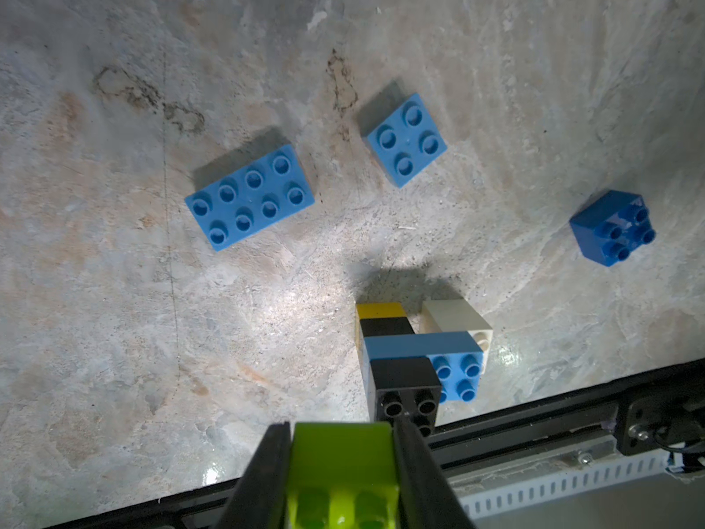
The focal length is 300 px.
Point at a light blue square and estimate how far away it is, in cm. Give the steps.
Location: (406, 139)
Edges: (388, 117), (427, 165)
Size in pixels = √((427 - 388)² + (165 - 117)²) = 62 px
True size ≈ 3.1 cm
Depth = focal length · true size / size in pixels = 300 · 3.1 / 62 = 15.0 cm
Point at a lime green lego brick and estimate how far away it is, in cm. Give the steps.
Location: (341, 472)
Edges: (288, 475), (397, 475)
Size in pixels = 397 - 288 = 109 px
True size ≈ 2.8 cm
Depth = focal length · true size / size in pixels = 300 · 2.8 / 109 = 7.7 cm
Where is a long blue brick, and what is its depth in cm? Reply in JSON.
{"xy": [249, 196], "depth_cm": 16.1}
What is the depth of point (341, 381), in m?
0.233
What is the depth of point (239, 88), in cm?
15.8
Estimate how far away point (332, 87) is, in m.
0.161
